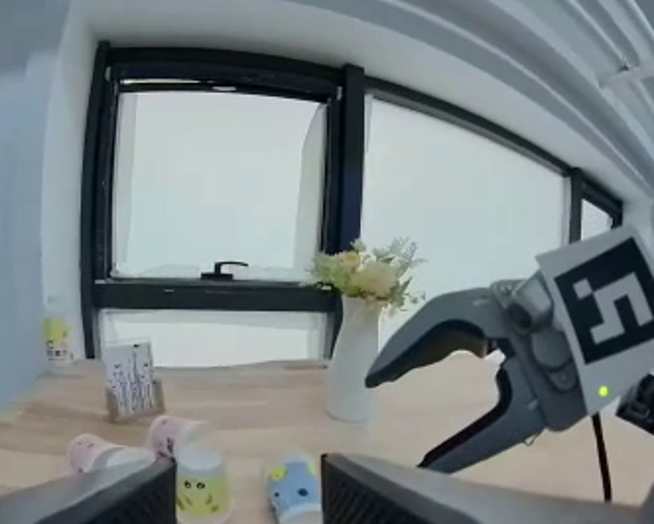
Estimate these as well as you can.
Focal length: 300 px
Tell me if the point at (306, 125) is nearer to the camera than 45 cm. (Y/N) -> N.
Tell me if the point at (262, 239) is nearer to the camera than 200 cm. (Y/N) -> Y.
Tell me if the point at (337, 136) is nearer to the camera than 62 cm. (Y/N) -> N.
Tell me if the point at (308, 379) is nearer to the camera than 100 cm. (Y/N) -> Y.
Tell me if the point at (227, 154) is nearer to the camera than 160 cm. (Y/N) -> Y.
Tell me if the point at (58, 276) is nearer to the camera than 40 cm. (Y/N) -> N.
